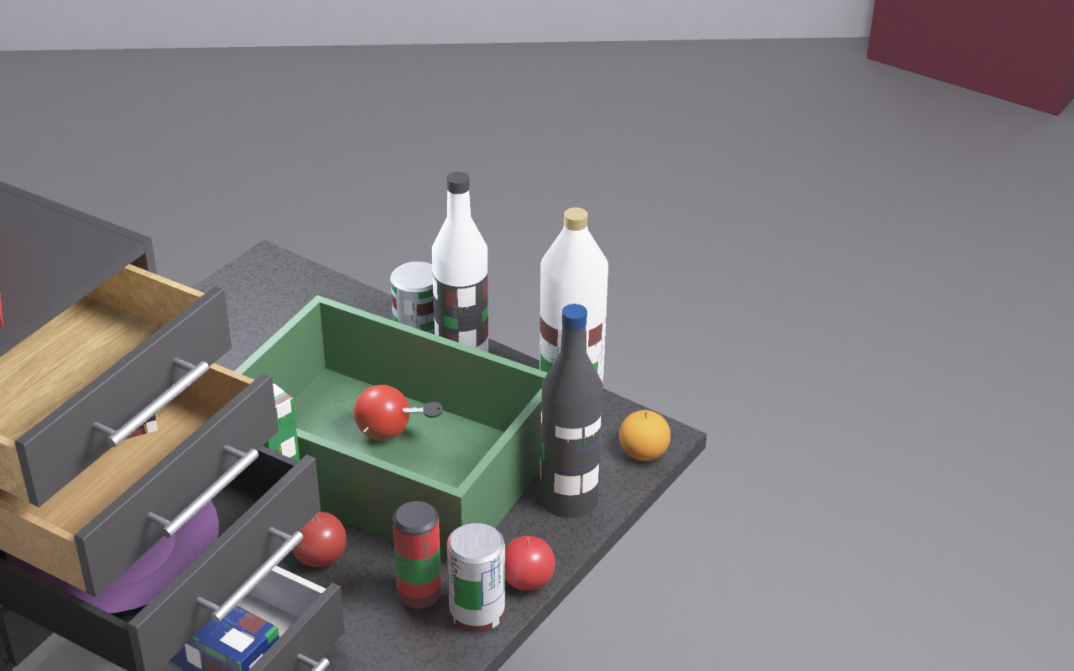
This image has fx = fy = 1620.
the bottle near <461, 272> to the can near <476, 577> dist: 0.50 m
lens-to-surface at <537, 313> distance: 3.84 m
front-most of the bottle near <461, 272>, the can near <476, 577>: the can
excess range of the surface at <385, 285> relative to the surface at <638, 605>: 0.82 m
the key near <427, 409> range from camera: 2.14 m
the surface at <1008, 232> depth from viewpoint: 4.13 m
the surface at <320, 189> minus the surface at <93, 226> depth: 2.52 m
